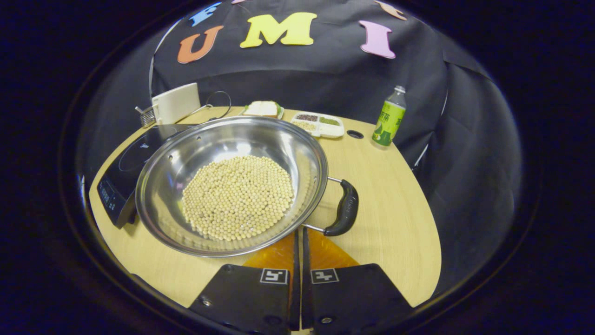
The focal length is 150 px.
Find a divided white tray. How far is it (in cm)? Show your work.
Pixel: (318, 124)
Opposite edges: (290, 121), (344, 129)
Size in pixels = √((344 − 290)² + (129 − 121)²) = 55 px
Real size ≈ 15.9 cm
Distance = focal length × real size ÷ size in pixels = 150 × 15.9 ÷ 55 = 43.4 cm
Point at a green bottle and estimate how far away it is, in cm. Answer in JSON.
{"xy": [388, 119], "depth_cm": 31.3}
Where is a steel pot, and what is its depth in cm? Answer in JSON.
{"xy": [312, 160], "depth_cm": 18.9}
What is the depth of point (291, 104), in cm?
63.1
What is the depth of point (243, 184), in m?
0.207
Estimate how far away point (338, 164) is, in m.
0.297
